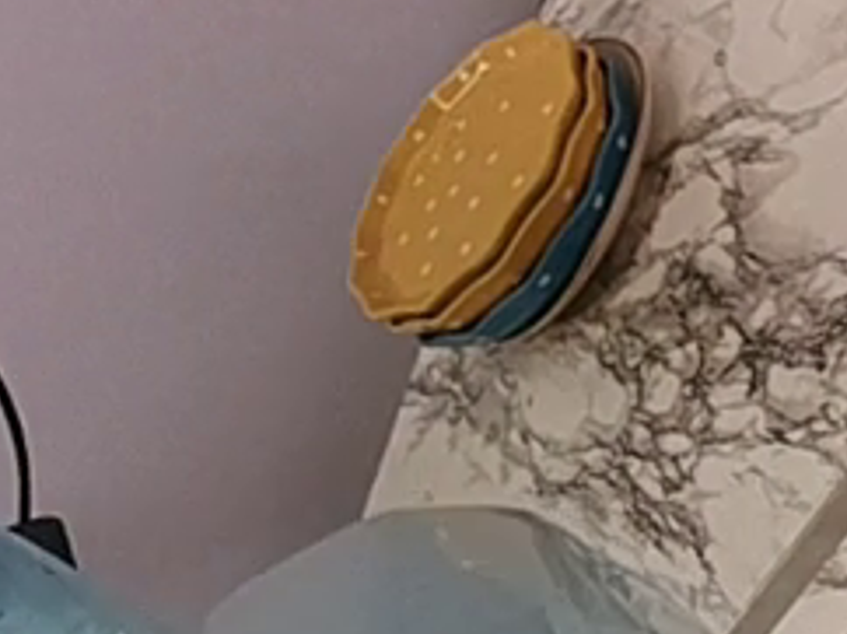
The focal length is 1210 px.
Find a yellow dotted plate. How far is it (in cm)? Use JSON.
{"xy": [477, 152], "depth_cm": 69.0}
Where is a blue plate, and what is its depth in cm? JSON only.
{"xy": [526, 309], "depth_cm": 63.0}
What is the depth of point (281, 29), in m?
0.848
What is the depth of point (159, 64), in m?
0.809
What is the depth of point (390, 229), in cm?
71.7
